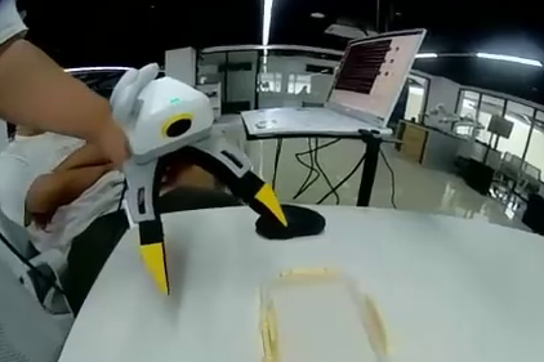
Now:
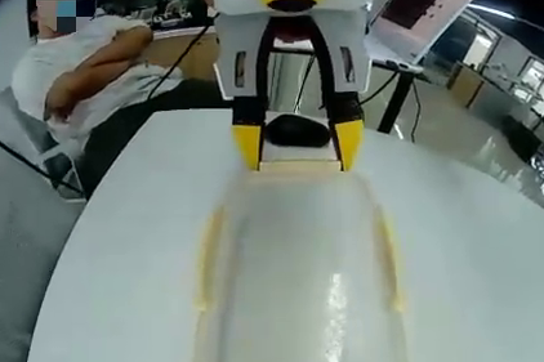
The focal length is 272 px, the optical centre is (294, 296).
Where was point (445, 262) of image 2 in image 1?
[471, 318]
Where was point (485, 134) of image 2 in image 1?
[443, 182]
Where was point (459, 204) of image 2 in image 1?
[461, 256]
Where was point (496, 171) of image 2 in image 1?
[462, 214]
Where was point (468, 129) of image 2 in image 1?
[428, 182]
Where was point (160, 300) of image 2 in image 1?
out of view
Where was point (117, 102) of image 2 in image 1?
[95, 210]
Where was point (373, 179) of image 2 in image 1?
[377, 255]
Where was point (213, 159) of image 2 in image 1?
[208, 262]
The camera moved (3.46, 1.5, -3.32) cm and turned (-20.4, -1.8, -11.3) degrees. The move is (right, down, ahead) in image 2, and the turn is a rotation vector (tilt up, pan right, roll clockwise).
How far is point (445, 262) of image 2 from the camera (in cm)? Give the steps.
In image 1: (471, 318)
Lens distortion: too large to triangulate
Estimated depth ≈ 31.4 cm
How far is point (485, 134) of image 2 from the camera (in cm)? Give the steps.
In image 1: (443, 182)
Lens distortion: too large to triangulate
Estimated depth ≈ 256.8 cm
